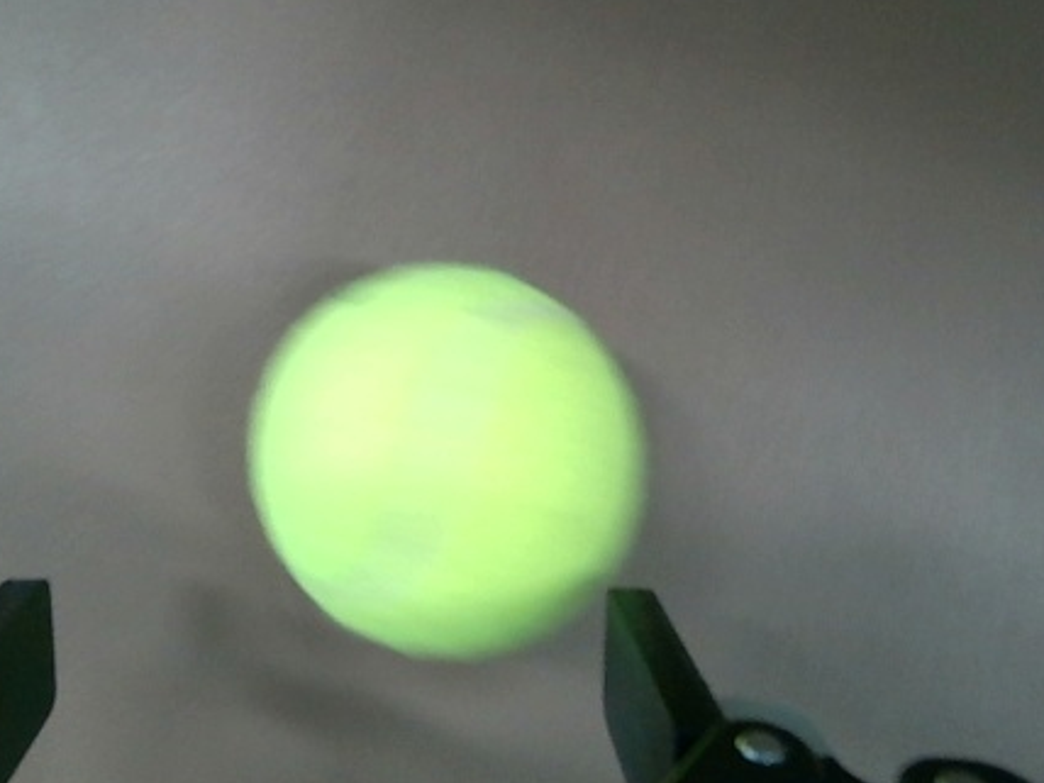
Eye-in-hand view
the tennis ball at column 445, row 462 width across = 2.9 inches
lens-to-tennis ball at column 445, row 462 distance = 6.4 inches
